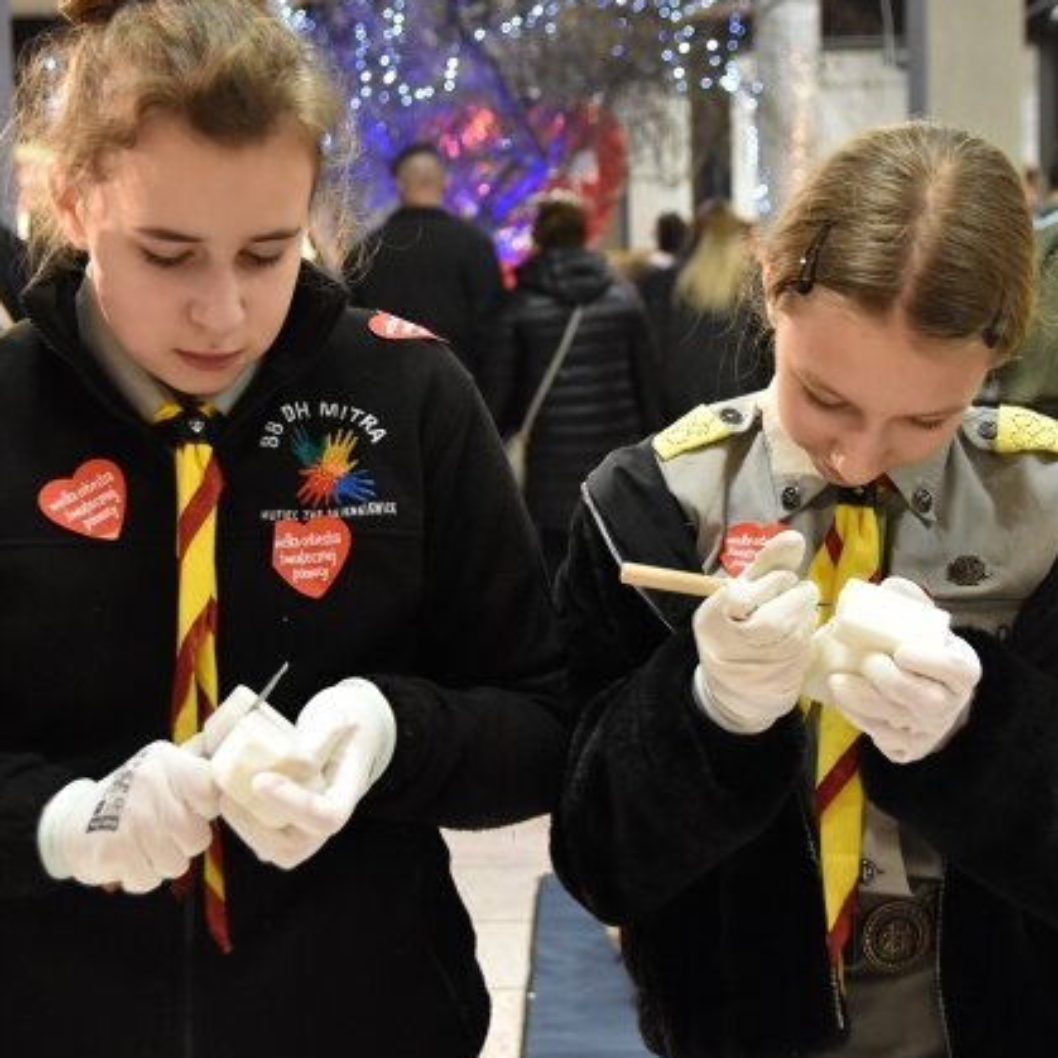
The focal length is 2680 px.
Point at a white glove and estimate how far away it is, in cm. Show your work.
Pixel: (756, 640)
Edge pixels: (728, 731), (789, 531)
Span in the image = √((789 − 728)² + (731 − 531)²) = 209 px
Actual span ≈ 14.5 cm
Depth = focal length × actual span / span in the image = 2680 × 14.5 / 209 = 185.9 cm
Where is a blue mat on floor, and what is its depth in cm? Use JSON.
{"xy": [582, 1011], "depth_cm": 340.6}
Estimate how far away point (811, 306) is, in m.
1.987
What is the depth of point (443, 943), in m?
1.975
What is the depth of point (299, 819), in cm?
178.5
